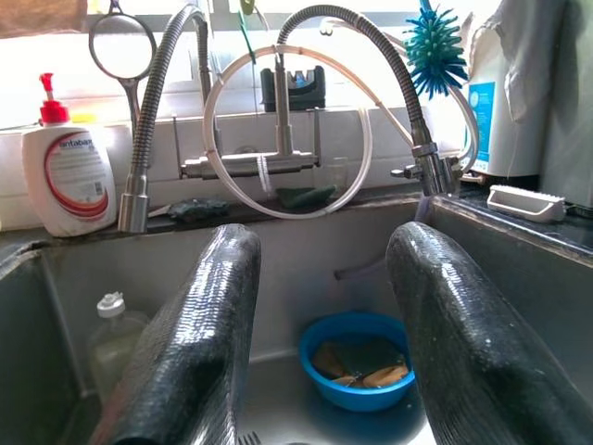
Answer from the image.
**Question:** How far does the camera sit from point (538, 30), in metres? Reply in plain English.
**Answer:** Point (538, 30) has a depth from the camera of 0.411 m.

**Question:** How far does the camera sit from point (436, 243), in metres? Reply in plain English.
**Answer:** Point (436, 243) has a depth from the camera of 0.086 m.

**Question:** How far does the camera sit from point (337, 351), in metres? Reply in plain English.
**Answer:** Point (337, 351) has a depth from the camera of 0.514 m.

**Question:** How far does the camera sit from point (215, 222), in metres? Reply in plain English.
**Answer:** Point (215, 222) has a depth from the camera of 0.475 m.

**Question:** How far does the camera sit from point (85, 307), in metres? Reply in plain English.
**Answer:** Point (85, 307) has a depth from the camera of 0.465 m.

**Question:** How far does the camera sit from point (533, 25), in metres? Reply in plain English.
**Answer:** Point (533, 25) has a depth from the camera of 0.412 m.

